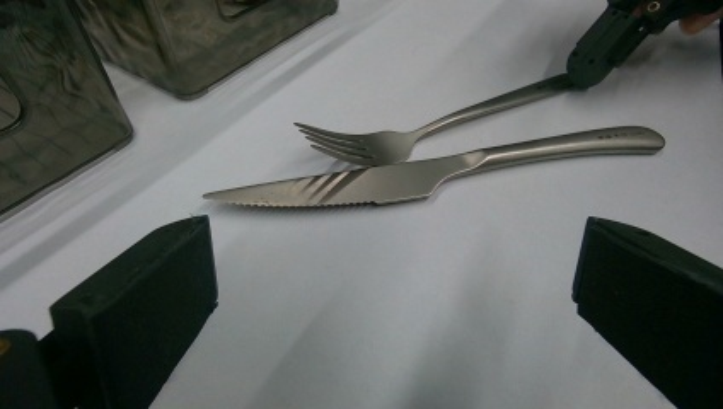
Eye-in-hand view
Input: How far is the knife at <375, 181> to the fork at <384, 145> in cm? Digits only.
Output: 2.5
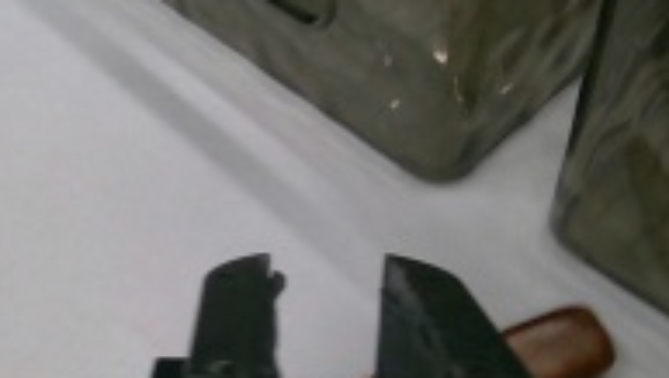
Input: How far is the spoon handle at <549, 345> to pixel <549, 8> in cm? Digits only.
Output: 7.0
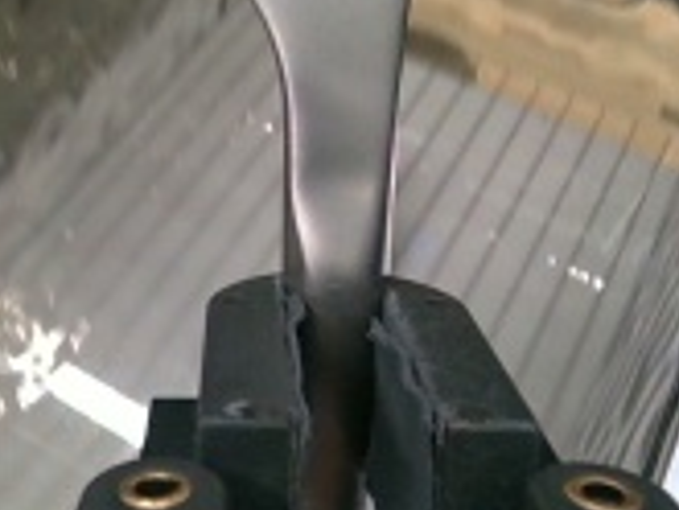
Input: How far is the steel utensil at <323, 18> to pixel <565, 384> in cm? Digits only.
Output: 16.5
